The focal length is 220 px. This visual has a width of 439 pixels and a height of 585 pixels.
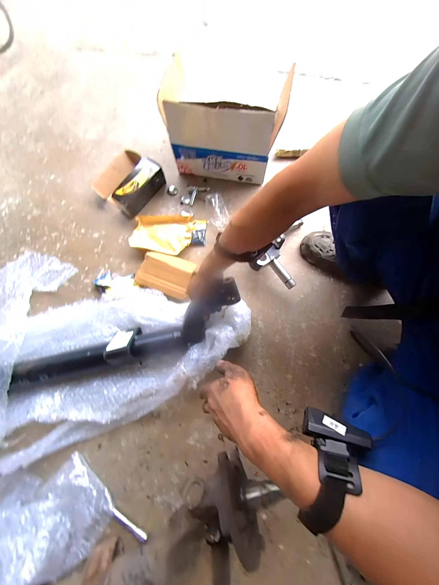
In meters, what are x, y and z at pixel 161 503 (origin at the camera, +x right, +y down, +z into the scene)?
(-0.139, 0.503, 0.519)

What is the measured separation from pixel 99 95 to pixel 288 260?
3.134 ft

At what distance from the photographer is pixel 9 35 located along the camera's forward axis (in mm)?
949

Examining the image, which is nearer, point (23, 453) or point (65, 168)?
point (23, 453)

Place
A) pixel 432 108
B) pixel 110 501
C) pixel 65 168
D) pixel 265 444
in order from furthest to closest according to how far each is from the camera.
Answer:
pixel 65 168 → pixel 110 501 → pixel 265 444 → pixel 432 108

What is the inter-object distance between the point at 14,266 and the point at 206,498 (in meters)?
0.799

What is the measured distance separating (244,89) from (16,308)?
130.2 centimetres

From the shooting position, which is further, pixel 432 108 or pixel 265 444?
pixel 265 444

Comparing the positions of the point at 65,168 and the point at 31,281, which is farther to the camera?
the point at 65,168

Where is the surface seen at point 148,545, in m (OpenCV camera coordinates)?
(-0.154, 0.548, 0.471)

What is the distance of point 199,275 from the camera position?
46.6cm

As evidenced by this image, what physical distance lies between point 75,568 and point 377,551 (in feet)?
2.239

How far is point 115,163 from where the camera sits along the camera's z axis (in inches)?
28.60

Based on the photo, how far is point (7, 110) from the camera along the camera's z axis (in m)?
0.860

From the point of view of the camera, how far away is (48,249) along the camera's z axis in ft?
2.308

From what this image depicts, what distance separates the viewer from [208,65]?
3.586 ft

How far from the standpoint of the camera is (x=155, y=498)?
0.520 m

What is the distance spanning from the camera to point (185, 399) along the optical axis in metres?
0.567

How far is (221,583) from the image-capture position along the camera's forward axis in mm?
366

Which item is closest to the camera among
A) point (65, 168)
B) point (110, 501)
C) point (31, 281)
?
point (110, 501)

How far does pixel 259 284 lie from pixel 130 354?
39.7cm

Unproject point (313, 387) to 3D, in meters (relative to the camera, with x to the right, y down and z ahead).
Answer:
(0.243, 0.246, 0.563)

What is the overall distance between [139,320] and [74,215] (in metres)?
0.450
